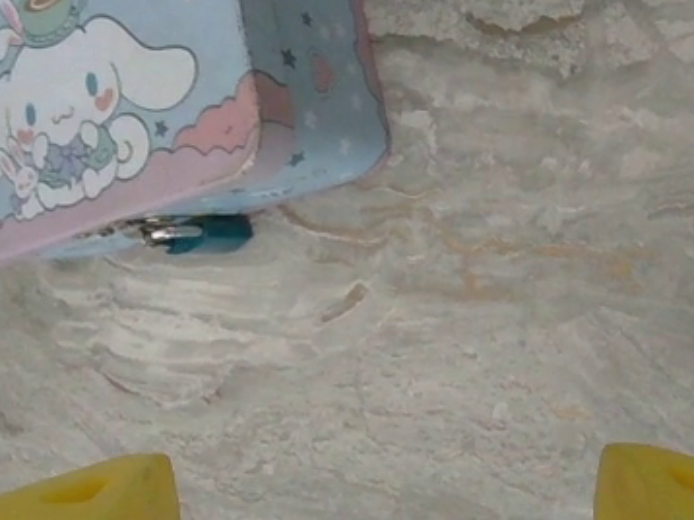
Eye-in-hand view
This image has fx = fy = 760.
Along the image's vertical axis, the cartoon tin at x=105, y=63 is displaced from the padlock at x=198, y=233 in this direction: up.
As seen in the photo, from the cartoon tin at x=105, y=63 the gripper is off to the right.
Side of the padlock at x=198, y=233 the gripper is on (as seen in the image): right
